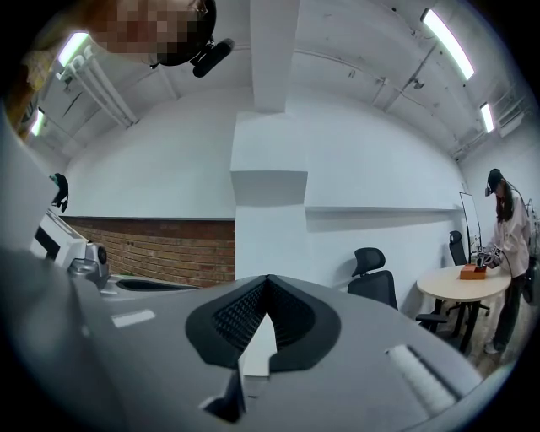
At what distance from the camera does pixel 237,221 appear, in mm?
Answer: The depth is 713 millimetres.
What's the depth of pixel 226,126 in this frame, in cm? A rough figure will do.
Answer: Approximately 97 centimetres.
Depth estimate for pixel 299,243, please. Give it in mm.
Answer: The camera is 690 millimetres from pixel 299,243.
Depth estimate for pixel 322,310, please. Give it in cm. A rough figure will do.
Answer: Pixel 322,310 sits about 5 centimetres away.
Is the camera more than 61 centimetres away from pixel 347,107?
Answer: yes
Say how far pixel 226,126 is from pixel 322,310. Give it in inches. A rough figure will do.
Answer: Estimated: 51 inches.
